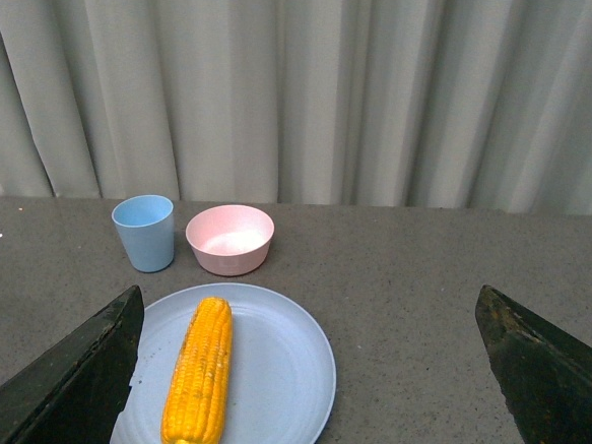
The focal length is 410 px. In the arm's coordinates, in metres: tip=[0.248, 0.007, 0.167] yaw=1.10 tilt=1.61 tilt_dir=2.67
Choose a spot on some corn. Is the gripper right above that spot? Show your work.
Corn: at (199, 368)
Where the gripper would land: below the image
Error right in the image ≈ -0.075 m
Error up in the image ≈ 0.165 m
Image right, in the arm's axes = (cos(yaw), sin(yaw)) = (cos(1.10), sin(1.10)) = (0.454, 0.891)
Image up, in the arm's axes = (-sin(yaw), cos(yaw)) = (-0.891, 0.454)
Move = error right × image right + error up × image up = -0.075 × (0.454, 0.891) + 0.165 × (-0.891, 0.454) = (-0.181, 0.008) m
Goal = tip + move = (0.248, 0.007) + (-0.181, 0.008) = (0.067, 0.015) m
Distance to move = √((-0.181)² + 0.008²) = 0.181 m
Lined up (within 0.02 m)? 0.181 ≥ 0.02, so no
